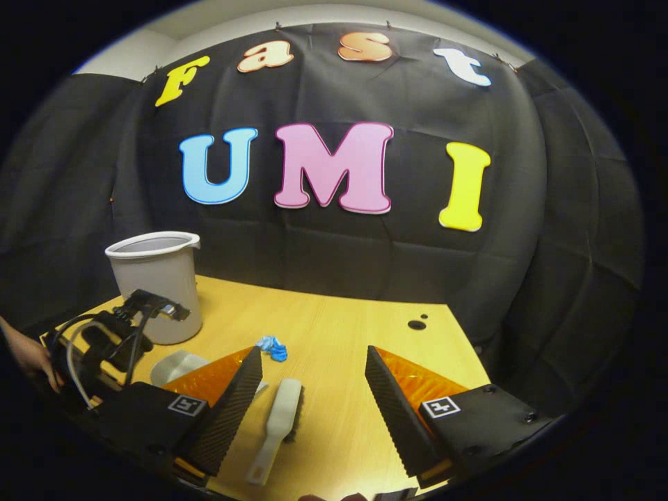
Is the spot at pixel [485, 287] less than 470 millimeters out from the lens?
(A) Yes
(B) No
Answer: (B) No
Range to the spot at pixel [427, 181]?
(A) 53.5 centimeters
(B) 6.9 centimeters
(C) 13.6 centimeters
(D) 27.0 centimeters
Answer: (A) 53.5 centimeters
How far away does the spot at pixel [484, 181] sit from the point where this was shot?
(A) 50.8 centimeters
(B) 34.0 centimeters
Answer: (A) 50.8 centimeters
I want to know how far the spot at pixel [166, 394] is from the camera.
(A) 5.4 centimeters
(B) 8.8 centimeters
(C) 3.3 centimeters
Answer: (A) 5.4 centimeters
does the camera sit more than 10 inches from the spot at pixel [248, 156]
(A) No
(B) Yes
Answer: (B) Yes
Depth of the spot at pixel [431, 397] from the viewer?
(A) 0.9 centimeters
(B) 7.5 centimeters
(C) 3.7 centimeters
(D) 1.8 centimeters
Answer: (B) 7.5 centimeters
